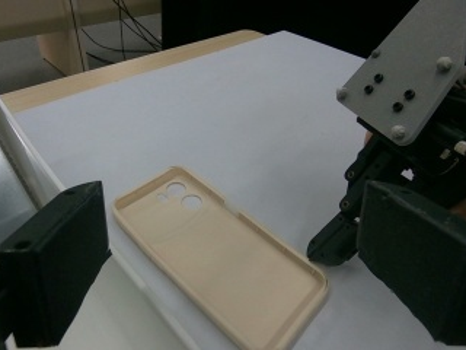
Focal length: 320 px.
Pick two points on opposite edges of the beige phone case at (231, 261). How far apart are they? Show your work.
Actual span ≈ 17.0 cm
Edge pixels: (150, 181), (302, 330)
Span in the image = √((302 − 150)² + (330 − 181)²) = 213 px
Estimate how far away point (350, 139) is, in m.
0.375
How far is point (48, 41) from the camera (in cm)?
184.8
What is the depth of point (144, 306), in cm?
12.8
